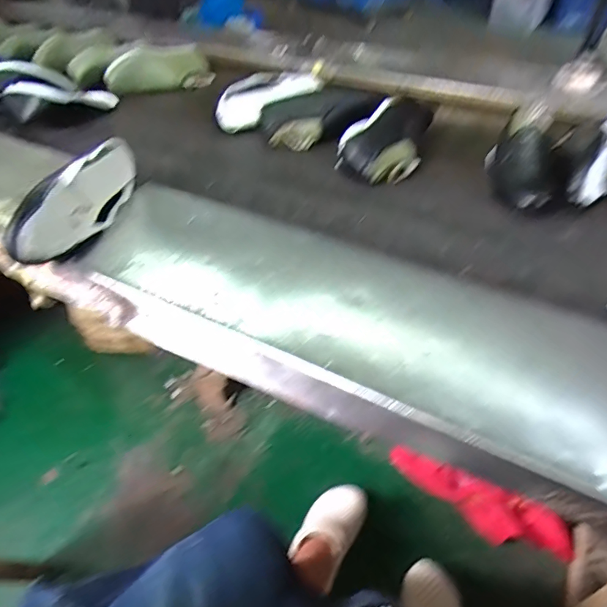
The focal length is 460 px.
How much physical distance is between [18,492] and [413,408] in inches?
42.08

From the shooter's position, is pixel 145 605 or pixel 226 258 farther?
pixel 226 258

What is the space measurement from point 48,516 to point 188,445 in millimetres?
347

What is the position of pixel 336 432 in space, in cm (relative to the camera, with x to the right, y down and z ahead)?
(8.8, 34.8, 124.3)

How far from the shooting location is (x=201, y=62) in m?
1.236

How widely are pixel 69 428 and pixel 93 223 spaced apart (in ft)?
2.669

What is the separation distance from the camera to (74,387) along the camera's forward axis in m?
1.358

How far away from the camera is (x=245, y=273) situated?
63.9 centimetres

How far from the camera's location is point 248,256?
0.659m

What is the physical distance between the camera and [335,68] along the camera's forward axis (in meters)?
1.263

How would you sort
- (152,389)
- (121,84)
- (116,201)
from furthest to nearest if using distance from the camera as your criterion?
(152,389) > (121,84) > (116,201)

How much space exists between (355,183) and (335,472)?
27.90 inches

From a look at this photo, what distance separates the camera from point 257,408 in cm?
131.6

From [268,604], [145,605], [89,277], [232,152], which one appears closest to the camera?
[145,605]

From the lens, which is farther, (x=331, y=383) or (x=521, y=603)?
(x=521, y=603)

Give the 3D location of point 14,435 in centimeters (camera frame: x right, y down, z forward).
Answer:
(-78.1, 35.6, 124.7)

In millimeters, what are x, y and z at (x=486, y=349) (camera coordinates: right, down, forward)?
(210, 52, 528)

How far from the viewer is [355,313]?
1.872ft

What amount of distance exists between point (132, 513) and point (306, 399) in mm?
785

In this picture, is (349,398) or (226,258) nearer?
(349,398)

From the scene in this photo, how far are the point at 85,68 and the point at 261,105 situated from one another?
1.592ft

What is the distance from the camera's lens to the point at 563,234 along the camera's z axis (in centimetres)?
75.9

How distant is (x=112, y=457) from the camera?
3.897ft
